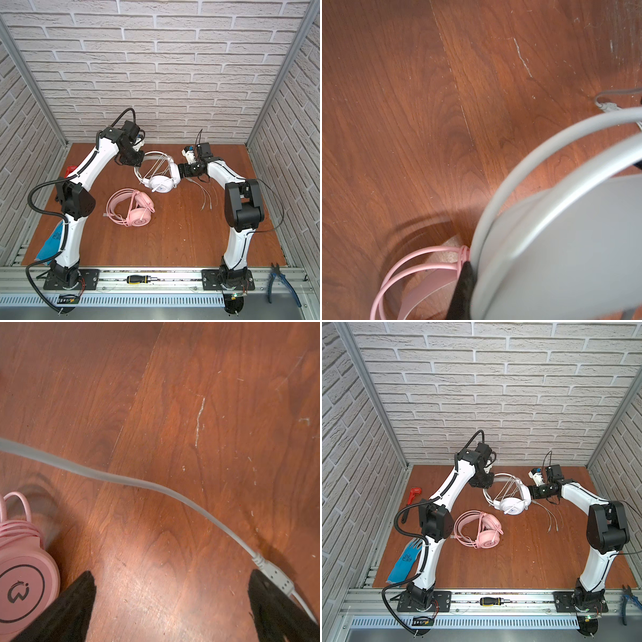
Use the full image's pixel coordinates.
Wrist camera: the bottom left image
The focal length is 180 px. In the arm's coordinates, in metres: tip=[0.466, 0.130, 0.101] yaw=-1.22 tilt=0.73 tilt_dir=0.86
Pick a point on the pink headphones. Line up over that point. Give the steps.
Pink headphones: at (8, 593)
Spot straight below the gripper: (205, 546)
Error right in the image ≈ -0.202 m
Error up in the image ≈ -0.049 m
Image right, in the arm's axes = (cos(yaw), sin(yaw)) = (cos(-1.22), sin(-1.22)) = (0.344, -0.939)
Image up, in the arm's axes = (-sin(yaw), cos(yaw)) = (0.939, 0.344)
Move = error right · image right + error up · image up = -0.202 · (0.344, -0.939) + (-0.049) · (0.939, 0.344) = (-0.115, 0.173) m
Goal = tip + move = (0.466, 0.130) + (-0.115, 0.173) = (0.351, 0.303) m
Distance to move = √((-0.115)² + 0.173²) = 0.208 m
Already lined up (within 0.02 m)? 0.208 ≥ 0.02, so no
